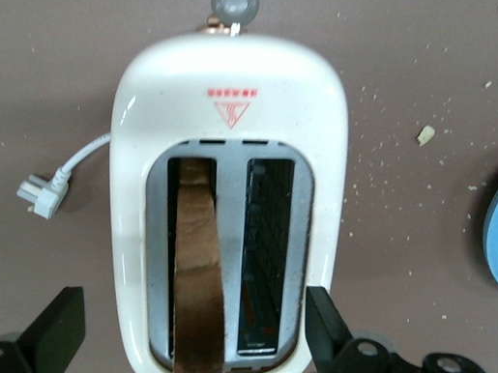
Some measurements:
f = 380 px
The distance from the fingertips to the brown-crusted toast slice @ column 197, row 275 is 2 cm.
